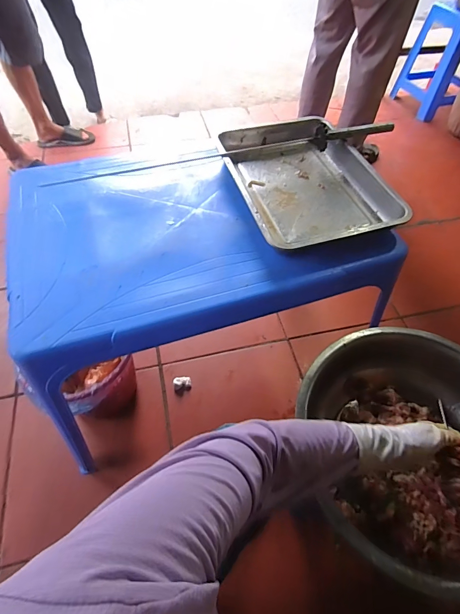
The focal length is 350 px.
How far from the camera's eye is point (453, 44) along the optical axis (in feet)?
5.871

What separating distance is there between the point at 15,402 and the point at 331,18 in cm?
173.6

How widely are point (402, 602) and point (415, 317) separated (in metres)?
0.777

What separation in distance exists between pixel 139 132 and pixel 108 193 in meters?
1.313

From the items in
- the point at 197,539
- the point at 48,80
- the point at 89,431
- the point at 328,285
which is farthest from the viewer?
the point at 48,80

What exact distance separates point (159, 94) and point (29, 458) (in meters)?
2.392

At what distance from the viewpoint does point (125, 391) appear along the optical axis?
3.046 feet

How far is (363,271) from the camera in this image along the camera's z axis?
650mm

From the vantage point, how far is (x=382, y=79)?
142.9 centimetres

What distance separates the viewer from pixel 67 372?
56.9cm

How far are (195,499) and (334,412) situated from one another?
21.68 inches

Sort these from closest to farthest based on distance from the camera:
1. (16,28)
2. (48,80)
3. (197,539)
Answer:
(197,539)
(16,28)
(48,80)

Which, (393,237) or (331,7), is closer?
(393,237)

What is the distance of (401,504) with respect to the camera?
59.0 cm

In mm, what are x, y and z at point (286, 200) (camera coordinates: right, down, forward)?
(119, -224, 729)

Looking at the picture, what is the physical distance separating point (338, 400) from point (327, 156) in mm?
562

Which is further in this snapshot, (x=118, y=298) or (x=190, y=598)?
(x=118, y=298)

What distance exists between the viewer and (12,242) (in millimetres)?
643

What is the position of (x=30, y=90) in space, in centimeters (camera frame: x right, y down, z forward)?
(-86.0, -92.8, 149.0)

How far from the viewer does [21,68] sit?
1402 mm

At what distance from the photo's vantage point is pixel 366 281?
0.671m

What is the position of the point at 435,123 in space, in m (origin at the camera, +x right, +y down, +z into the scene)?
(1.177, -1.051, 1.984)
